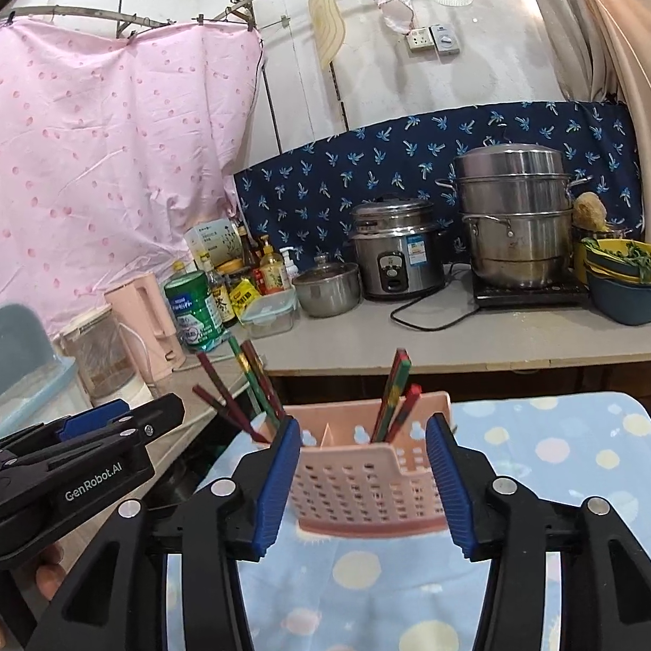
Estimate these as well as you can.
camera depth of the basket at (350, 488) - 29 centimetres
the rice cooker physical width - 22 centimetres
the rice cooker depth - 79 centimetres
